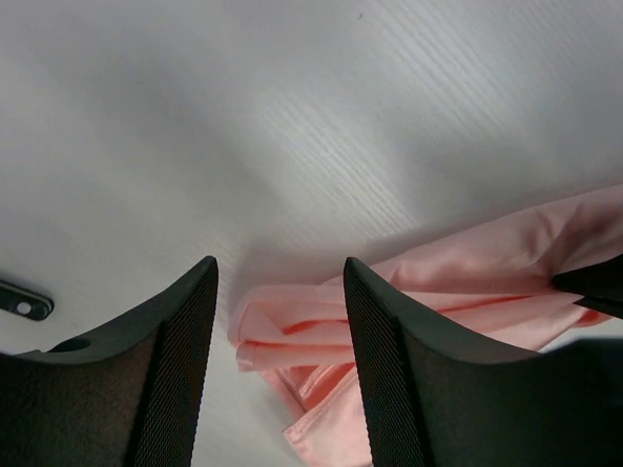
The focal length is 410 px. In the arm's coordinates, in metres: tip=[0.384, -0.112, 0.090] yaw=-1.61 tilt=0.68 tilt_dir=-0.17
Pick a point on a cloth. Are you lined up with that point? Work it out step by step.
Cloth: pixel (484, 275)
Going straight down, the gripper lands at: (266, 222)
Gap right in the image: about 0.125 m
Gap up in the image: about -0.033 m
Image right, in the arm's axes = (cos(yaw), sin(yaw)) = (cos(-1.61), sin(-1.61)) = (-0.039, -0.999)
Image up, in the arm's axes = (-sin(yaw), cos(yaw)) = (0.999, -0.039)
Move = gap right * image right + gap up * image up = 0.125 * (-0.039, -0.999) + (-0.033) * (0.999, -0.039) = (-0.038, -0.124) m
New position = tip + move = (0.384, -0.112) + (-0.038, -0.124) = (0.346, -0.236) m
Length of the move = sqrt((-0.038)^2 + (-0.124)^2) = 0.130 m
Lined up (within 0.02 m)? 0.130 >= 0.02, so no
